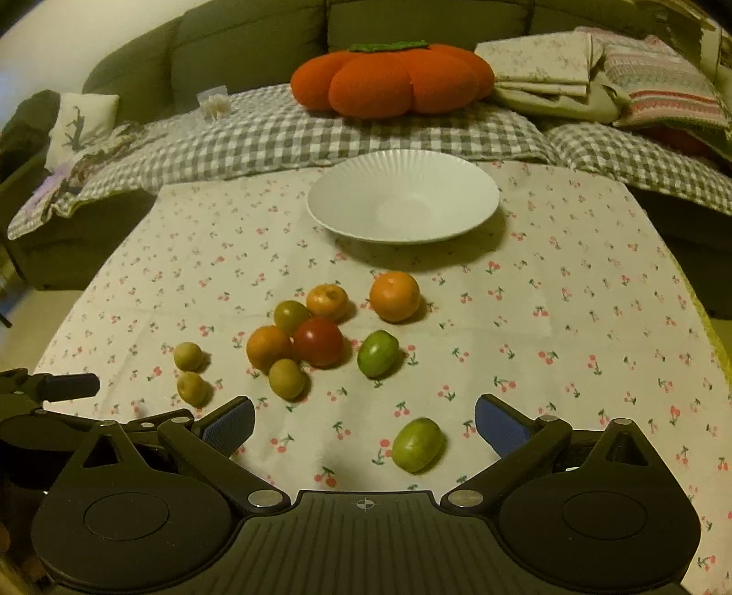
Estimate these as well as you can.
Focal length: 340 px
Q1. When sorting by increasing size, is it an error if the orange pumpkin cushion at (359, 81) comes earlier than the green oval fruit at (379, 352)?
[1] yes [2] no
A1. 1

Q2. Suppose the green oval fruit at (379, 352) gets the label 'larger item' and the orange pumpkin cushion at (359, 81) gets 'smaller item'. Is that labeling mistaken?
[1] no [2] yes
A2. 2

